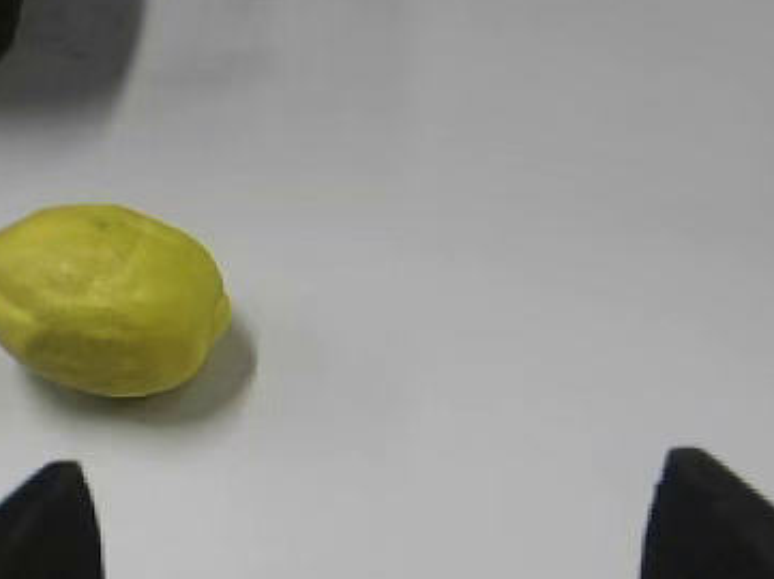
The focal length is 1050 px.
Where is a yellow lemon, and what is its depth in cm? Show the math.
Pixel: (101, 299)
Edge pixels: (100, 204), (100, 395)
Size in the image = 395 - 204 = 191 px
True size ≈ 6.6 cm
Distance from the camera = focal length * true size / size in the image = 1050 * 6.6 / 191 = 36.3 cm
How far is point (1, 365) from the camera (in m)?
0.394
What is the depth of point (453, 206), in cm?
44.6
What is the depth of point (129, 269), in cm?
35.0
